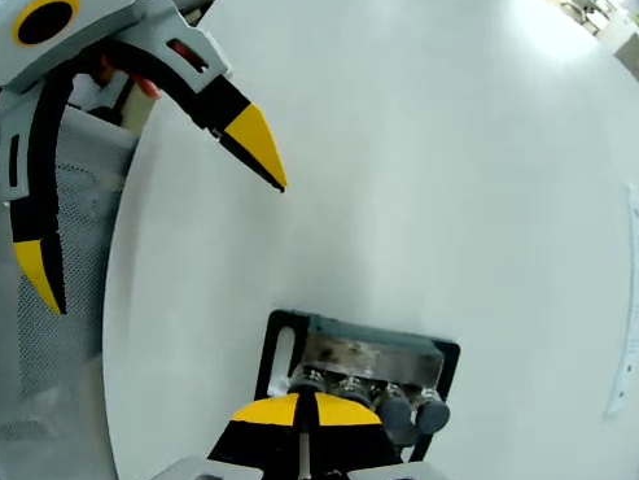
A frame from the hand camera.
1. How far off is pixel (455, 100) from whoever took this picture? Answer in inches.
8.1 in
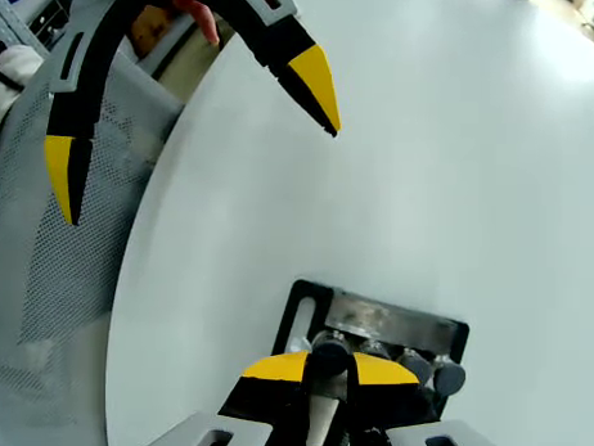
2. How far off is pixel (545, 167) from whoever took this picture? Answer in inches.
7.5 in
